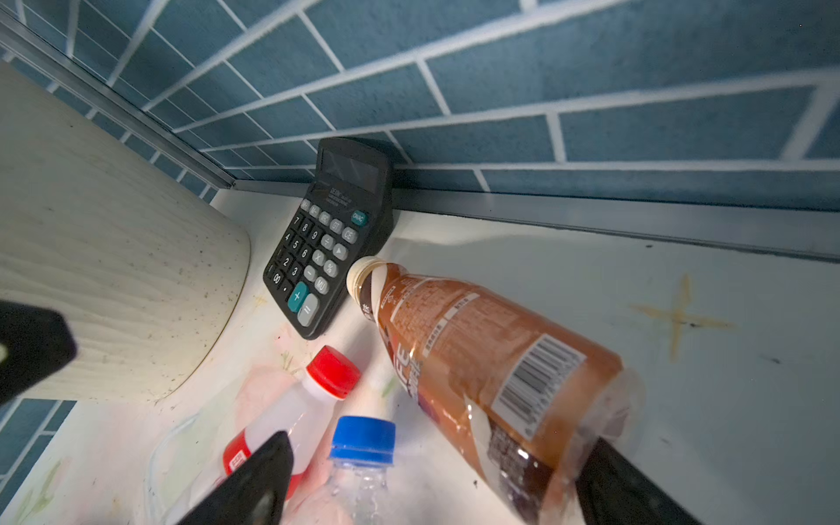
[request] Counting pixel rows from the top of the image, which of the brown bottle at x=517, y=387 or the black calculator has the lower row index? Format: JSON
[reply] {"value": "the black calculator"}
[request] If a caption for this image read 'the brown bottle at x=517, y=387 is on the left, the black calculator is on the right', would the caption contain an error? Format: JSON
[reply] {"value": "yes"}
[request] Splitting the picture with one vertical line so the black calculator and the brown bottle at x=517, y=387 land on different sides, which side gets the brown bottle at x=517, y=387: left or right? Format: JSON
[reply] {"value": "right"}
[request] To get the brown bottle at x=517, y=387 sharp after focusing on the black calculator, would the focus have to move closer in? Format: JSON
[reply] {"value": "yes"}
